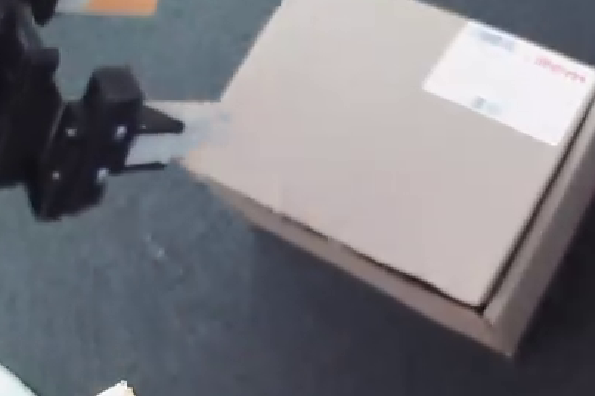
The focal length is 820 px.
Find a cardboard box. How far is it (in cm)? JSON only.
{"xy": [420, 147], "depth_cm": 36.1}
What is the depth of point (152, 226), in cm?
48.8
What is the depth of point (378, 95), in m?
0.371
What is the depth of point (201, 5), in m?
0.527
